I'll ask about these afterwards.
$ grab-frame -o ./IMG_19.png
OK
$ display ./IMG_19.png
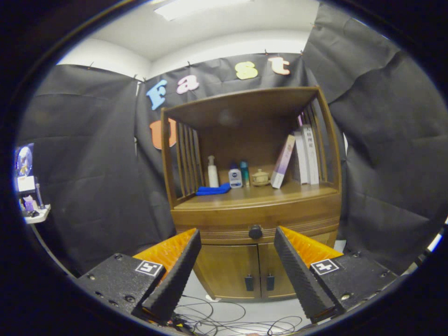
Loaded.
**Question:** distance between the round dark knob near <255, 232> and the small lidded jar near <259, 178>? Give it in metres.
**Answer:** ~0.351 m.

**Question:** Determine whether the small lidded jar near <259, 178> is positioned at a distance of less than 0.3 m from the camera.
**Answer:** Nope.

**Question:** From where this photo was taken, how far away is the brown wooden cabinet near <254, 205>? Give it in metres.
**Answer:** ~0.409 m.

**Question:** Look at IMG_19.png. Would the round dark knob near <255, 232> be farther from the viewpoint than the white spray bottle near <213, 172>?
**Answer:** Nope.

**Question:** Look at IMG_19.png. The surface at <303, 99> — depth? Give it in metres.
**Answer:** ~0.452 m.

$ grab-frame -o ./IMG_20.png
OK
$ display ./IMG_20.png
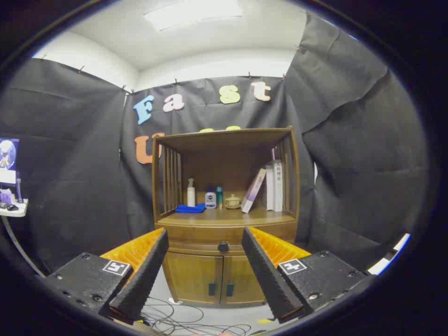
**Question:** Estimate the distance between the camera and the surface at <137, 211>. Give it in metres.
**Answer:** ~1.135 m.

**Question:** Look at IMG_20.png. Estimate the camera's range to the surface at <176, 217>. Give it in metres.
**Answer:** ~0.617 m.

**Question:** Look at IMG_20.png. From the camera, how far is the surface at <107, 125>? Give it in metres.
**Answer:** ~0.993 m.

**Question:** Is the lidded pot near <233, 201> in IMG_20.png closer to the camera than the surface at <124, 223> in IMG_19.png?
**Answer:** Yep.

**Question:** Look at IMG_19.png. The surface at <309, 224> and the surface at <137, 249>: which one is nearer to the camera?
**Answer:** The surface at <309, 224>.

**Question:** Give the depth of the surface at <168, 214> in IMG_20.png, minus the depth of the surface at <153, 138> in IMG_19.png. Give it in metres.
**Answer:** -0.538 m.

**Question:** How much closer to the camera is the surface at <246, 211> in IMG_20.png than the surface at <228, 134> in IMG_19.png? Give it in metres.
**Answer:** 0.104 m.

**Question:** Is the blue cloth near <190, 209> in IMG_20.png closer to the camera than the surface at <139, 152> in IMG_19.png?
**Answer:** Yep.

